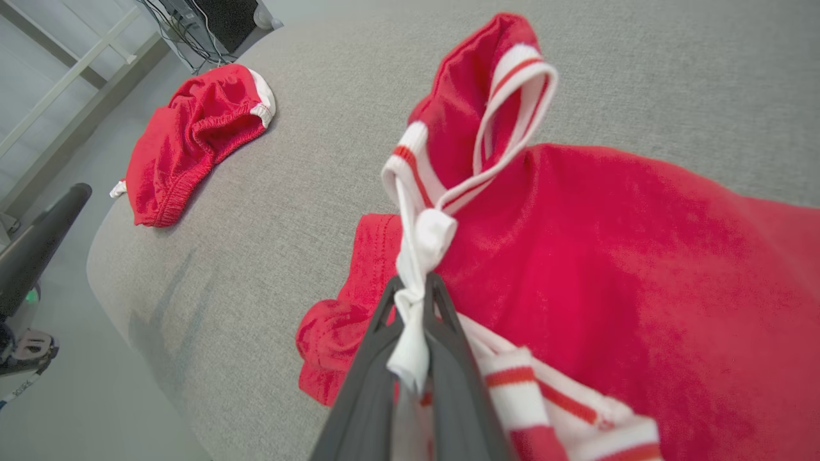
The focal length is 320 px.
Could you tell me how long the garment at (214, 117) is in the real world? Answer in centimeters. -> 18.1 centimeters, roughly.
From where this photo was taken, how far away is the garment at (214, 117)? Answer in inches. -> The camera is 11.7 inches from the garment at (214, 117).
